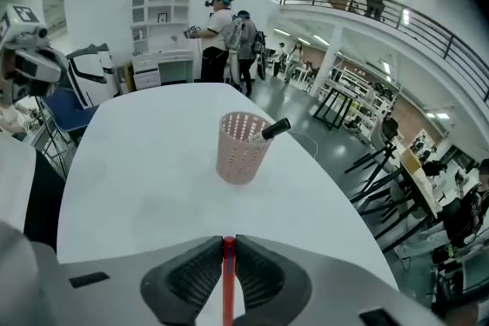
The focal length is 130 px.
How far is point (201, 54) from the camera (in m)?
2.095
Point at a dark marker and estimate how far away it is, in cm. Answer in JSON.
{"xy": [275, 128], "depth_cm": 17.6}
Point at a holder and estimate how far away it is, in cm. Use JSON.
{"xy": [241, 149], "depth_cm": 19.2}
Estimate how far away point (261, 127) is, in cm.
22.3
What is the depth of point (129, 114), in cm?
36.6
